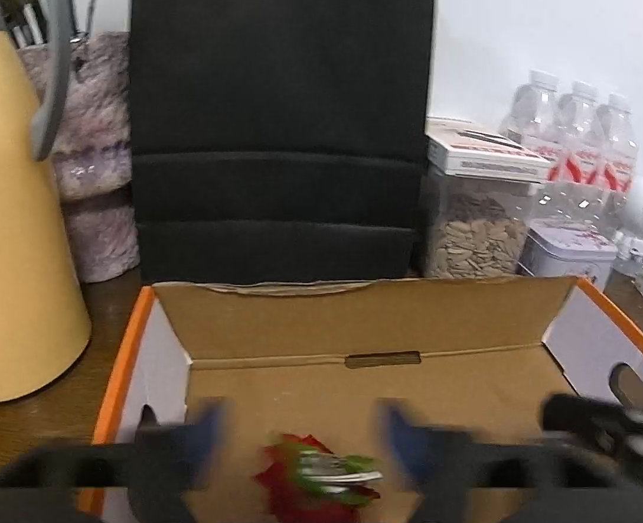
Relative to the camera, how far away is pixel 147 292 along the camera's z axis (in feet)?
0.84

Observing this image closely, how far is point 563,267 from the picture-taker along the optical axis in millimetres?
400

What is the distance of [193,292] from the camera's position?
0.890ft

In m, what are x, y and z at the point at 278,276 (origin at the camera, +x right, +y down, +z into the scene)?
(-0.039, 0.014, 0.405)

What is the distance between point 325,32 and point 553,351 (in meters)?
0.32

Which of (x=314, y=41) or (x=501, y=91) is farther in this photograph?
(x=501, y=91)

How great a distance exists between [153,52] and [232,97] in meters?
0.08

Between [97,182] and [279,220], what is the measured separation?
0.17m

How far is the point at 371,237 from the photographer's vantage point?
0.39 meters

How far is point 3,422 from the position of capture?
0.23 metres

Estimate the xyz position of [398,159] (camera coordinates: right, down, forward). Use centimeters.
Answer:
(6.5, -8.7, 36.2)

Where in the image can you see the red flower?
[315, 478]

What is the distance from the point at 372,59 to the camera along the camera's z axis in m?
0.33

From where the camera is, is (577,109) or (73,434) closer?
(73,434)

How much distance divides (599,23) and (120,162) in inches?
22.41

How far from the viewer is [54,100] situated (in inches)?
8.28

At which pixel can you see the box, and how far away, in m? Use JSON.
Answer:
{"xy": [361, 314], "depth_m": 0.298}

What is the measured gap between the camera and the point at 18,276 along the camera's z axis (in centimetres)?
23.5

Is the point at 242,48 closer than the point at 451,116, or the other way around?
the point at 242,48
